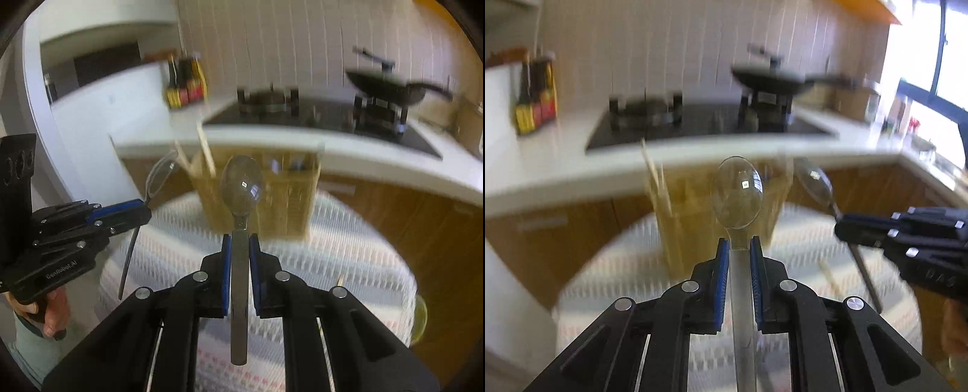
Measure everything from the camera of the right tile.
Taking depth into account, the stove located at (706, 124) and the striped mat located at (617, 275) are 42.1 centimetres apart.
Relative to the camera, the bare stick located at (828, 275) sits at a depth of 32.6 centimetres.
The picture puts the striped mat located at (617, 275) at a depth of 29.6 centimetres.
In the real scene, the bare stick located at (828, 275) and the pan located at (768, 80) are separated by 54.4 centimetres, point to point.
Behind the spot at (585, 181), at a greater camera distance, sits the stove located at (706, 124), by 23.7 centimetres.
